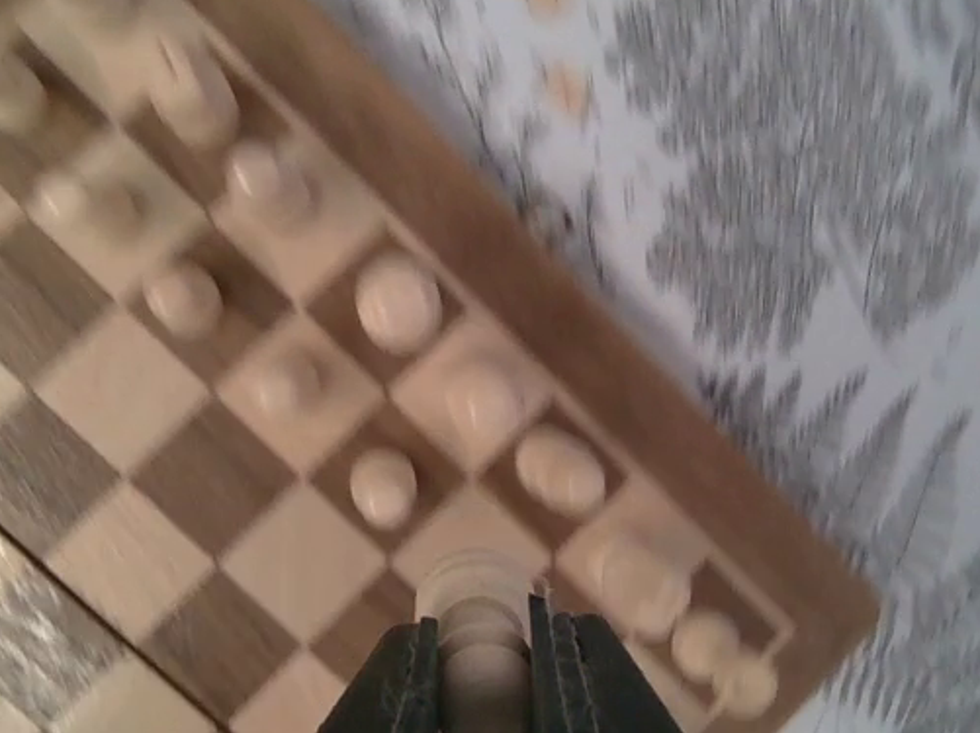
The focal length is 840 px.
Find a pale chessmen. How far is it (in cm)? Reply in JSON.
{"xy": [560, 470], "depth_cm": 21.0}
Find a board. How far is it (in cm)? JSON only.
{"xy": [609, 411], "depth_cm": 22.0}
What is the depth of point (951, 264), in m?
0.26
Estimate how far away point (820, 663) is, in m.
0.23
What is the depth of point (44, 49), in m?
0.20
